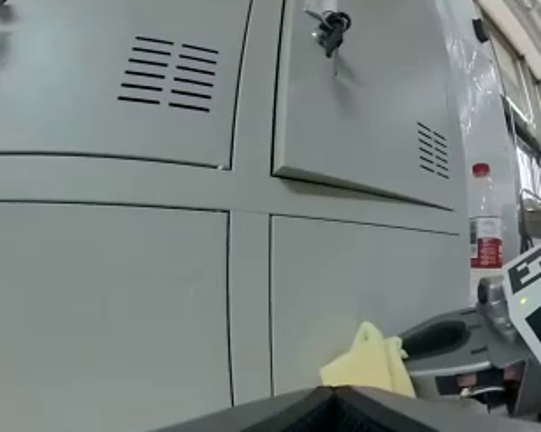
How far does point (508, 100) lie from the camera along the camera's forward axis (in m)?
2.127

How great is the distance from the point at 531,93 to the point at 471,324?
5.518 metres

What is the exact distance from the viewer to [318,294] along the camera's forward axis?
209mm

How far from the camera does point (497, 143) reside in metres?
0.541

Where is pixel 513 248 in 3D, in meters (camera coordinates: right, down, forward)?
(0.626, 0.065, 0.508)

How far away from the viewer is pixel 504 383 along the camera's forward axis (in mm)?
117

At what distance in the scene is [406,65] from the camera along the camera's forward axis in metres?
0.295

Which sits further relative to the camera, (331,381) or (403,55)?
(403,55)

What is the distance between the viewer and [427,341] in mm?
201

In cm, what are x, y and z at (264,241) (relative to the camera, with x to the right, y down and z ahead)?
(-0.5, 1.9, 20.0)

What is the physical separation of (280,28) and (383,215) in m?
0.208

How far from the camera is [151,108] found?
0.615 feet

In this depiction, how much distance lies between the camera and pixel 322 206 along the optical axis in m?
0.223

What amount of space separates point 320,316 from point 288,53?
0.228 m

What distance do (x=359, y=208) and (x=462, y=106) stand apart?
19.15 inches

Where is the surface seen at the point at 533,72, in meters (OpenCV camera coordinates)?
(4.761, -3.049, 3.351)

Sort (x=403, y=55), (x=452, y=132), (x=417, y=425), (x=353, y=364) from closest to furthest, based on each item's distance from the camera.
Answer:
(x=417, y=425)
(x=353, y=364)
(x=403, y=55)
(x=452, y=132)

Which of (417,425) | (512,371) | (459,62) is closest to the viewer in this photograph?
(417,425)

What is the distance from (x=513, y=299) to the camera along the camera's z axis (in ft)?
0.384

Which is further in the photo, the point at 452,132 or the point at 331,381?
the point at 452,132

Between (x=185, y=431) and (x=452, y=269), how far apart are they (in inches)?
13.23

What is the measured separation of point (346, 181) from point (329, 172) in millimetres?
20

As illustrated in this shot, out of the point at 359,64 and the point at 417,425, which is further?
the point at 359,64
